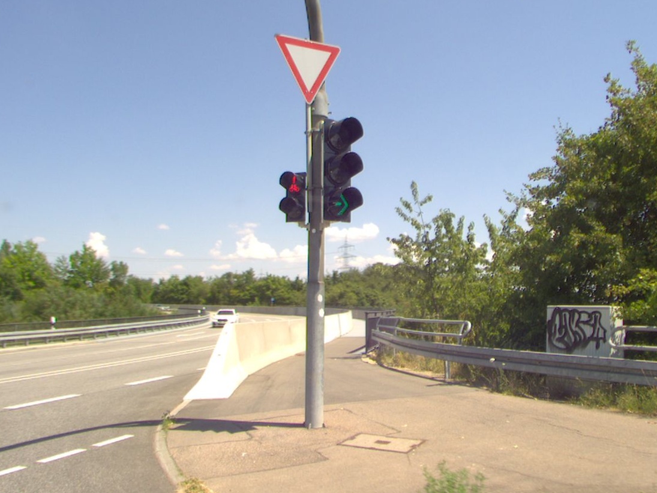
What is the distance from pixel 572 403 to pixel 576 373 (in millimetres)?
460

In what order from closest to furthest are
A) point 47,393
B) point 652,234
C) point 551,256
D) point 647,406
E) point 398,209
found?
point 647,406
point 652,234
point 551,256
point 47,393
point 398,209

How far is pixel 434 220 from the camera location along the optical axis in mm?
16985

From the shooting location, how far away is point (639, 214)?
9514 mm

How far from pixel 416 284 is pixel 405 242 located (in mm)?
1265

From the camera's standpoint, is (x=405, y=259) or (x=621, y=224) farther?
(x=405, y=259)

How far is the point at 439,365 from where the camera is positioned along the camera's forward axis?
1323 centimetres

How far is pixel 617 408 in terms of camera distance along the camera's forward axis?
727cm

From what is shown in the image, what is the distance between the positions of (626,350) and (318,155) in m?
4.78

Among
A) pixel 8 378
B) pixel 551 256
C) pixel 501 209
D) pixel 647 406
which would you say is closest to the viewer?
pixel 647 406

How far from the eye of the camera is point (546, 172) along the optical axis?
982 cm

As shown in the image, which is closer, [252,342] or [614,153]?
[614,153]

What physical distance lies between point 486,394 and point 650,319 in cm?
266

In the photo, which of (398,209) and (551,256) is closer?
(551,256)

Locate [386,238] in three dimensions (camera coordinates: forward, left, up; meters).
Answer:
(16.84, -1.69, 0.23)

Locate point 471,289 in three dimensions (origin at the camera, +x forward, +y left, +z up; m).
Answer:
(16.85, -4.18, -1.19)

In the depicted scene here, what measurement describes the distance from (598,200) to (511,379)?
13.6 ft

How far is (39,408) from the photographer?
9149mm

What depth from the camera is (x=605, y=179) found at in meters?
9.91

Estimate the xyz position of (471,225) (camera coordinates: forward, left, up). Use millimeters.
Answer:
(15300, -3759, 534)

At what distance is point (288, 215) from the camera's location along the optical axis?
6975 mm

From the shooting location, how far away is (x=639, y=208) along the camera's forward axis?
31.6 ft

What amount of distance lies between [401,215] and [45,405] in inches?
426
